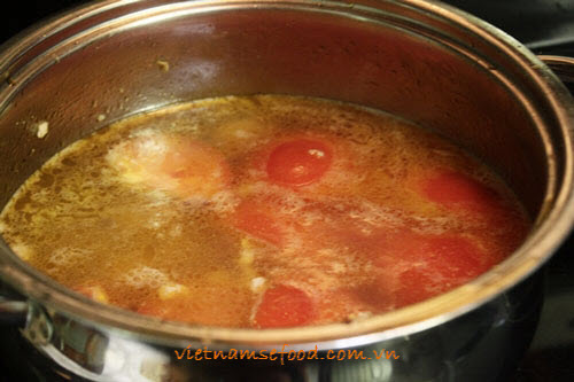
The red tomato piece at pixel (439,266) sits 18.2 inches from the camera.
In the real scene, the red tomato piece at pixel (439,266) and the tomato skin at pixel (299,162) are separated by 3.7 inches, point to point.
